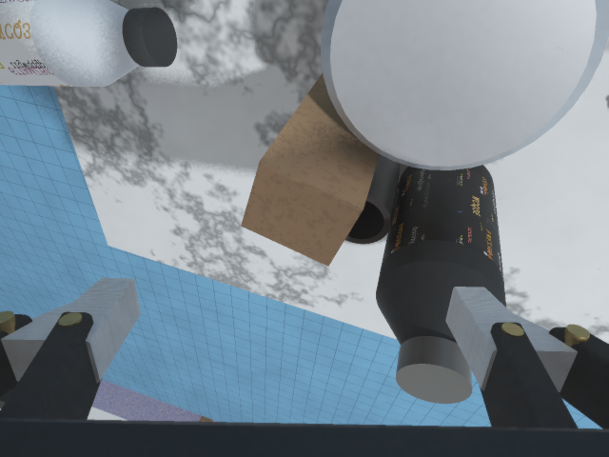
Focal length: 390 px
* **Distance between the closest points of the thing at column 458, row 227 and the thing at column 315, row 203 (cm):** 4 centimeters
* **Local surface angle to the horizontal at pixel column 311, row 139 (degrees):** 90 degrees
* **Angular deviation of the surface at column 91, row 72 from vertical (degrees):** 49 degrees
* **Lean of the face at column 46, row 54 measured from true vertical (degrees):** 89 degrees
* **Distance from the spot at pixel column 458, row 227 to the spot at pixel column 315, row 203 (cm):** 9 centimeters
